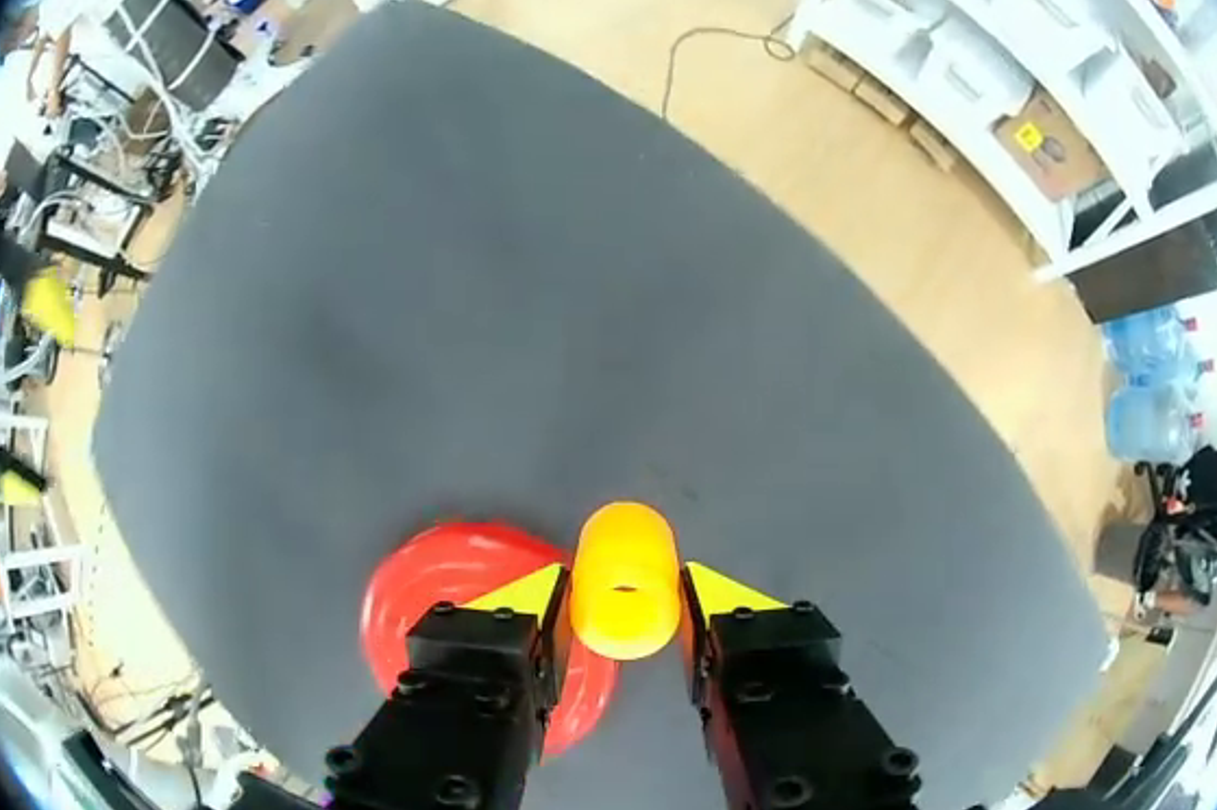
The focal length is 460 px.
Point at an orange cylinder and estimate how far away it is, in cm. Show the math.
Location: (625, 578)
Opposite edges: (573, 581), (680, 581)
Size in pixels = 680 - 573 = 107 px
Physical size ≈ 2.6 cm
Distance = focal length × physical size / size in pixels = 460 × 2.6 / 107 = 11.2 cm
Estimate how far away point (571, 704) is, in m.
0.24
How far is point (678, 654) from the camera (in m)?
0.27
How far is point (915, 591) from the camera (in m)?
0.27
